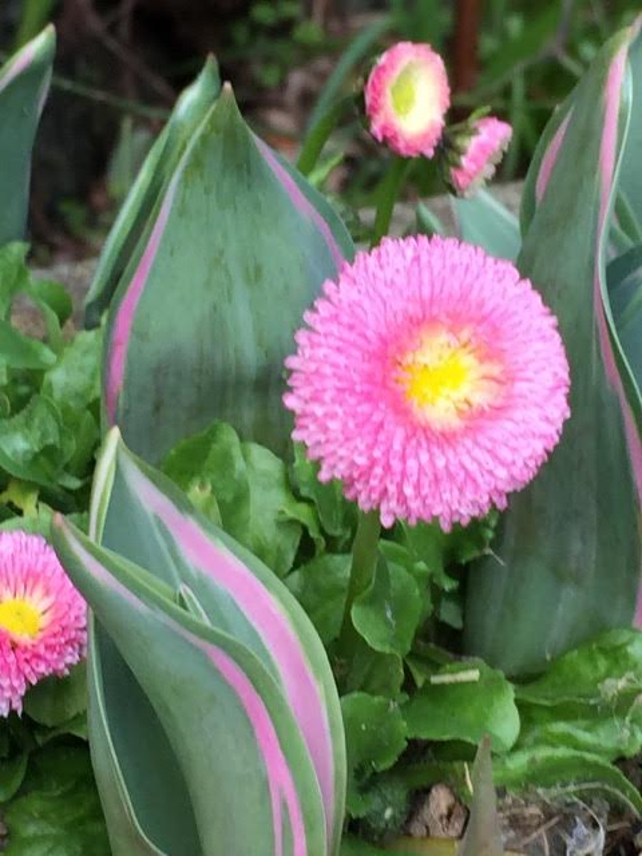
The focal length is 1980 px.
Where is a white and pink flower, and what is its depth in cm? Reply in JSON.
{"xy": [408, 99], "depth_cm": 35.7}
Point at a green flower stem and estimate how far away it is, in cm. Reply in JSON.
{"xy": [360, 573], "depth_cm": 33.5}
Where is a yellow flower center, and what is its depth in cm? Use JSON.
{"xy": [448, 379], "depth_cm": 28.9}
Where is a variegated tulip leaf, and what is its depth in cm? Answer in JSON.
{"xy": [217, 292], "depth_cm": 35.1}
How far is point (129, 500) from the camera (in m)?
0.31
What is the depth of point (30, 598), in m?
0.33
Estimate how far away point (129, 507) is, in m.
0.31
